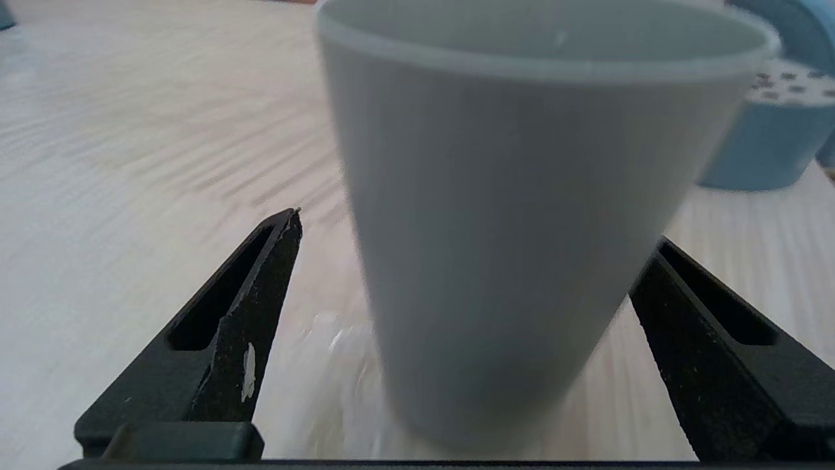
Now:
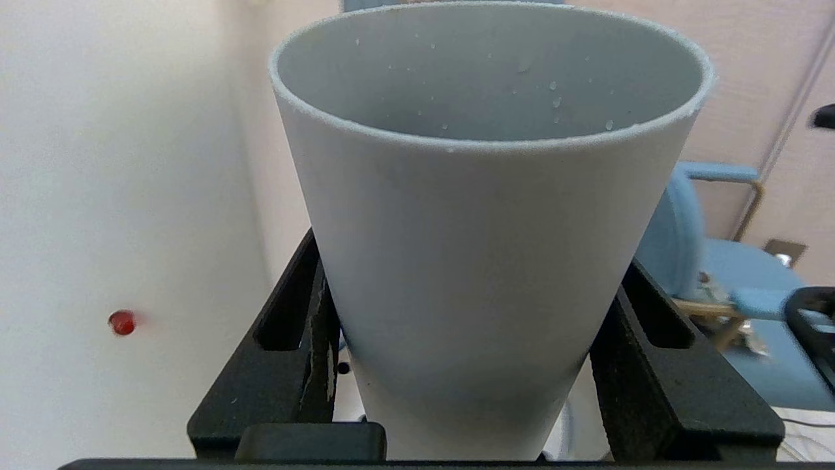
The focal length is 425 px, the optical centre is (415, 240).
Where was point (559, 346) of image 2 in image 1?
on the gripper
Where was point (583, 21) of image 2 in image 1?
out of view
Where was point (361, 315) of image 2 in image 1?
on the gripper
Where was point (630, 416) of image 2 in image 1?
on the gripper
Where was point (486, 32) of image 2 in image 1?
out of view
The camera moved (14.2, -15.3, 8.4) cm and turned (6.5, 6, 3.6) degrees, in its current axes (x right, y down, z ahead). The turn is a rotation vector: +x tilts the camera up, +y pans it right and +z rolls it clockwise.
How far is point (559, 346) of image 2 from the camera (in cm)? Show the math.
Same point in image 1: it moves with the camera, so can't triangulate
Depth by eye ≈ 8.1 cm
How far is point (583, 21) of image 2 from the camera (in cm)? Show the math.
Same point in image 1: out of view, so can't triangulate
Depth by eye ≈ 9.2 cm
